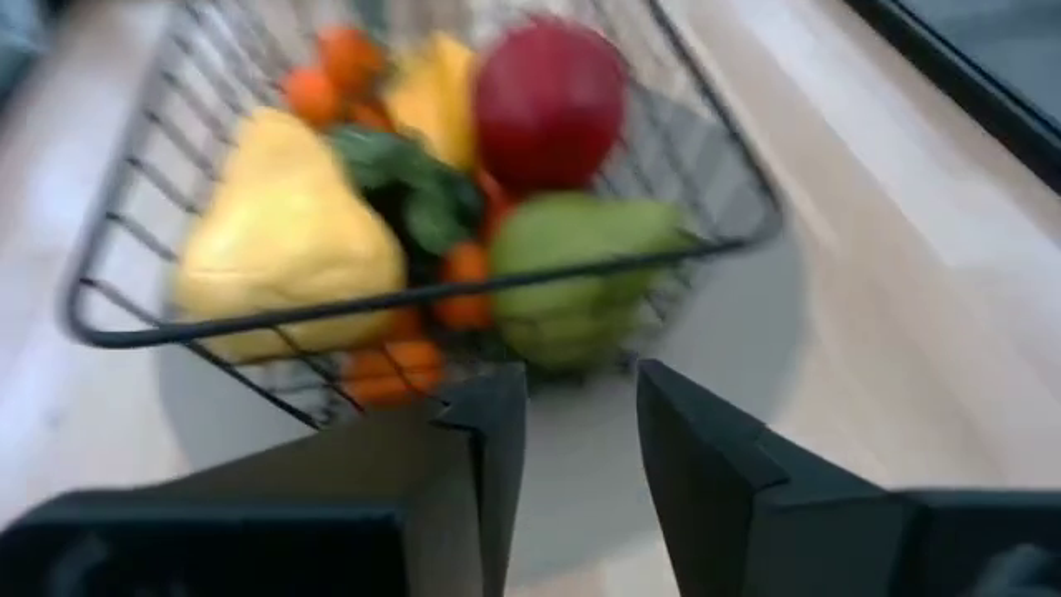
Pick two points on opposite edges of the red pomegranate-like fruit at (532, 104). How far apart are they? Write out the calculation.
Real size ≈ 7.0 cm
Edge pixels: (474, 104), (624, 104)
Size in pixels = 624 − 474 = 150 px
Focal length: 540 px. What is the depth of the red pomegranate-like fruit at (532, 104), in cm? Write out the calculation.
Distance from the camera = focal length × real size / size in pixels = 540 × 7.0 / 150 = 25.2 cm
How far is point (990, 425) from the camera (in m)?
0.250
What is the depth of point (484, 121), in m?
0.253
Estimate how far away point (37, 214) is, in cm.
35.1
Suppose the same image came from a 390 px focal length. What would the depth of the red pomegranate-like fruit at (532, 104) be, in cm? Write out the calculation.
Distance from the camera = focal length × real size / size in pixels = 390 × 7.0 / 150 = 18.2 cm
